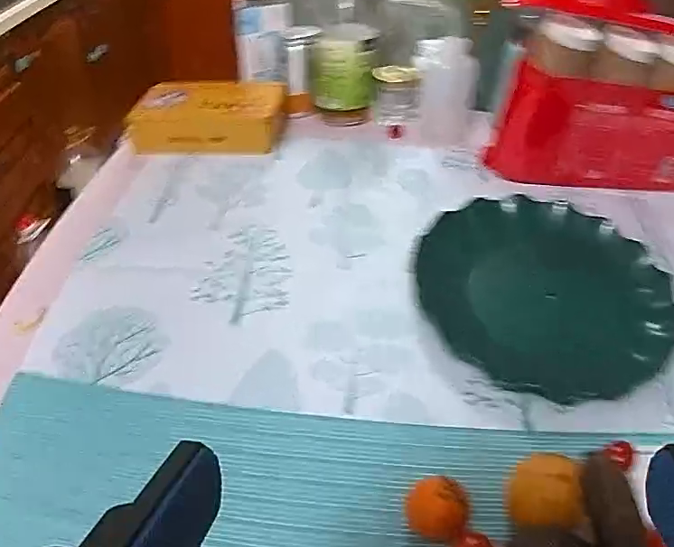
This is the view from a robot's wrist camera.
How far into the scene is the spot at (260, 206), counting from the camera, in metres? 0.560 metres
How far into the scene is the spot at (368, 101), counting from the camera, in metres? 0.681 metres
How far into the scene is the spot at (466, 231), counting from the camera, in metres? 0.510 metres
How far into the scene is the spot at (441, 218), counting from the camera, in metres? 0.509 metres
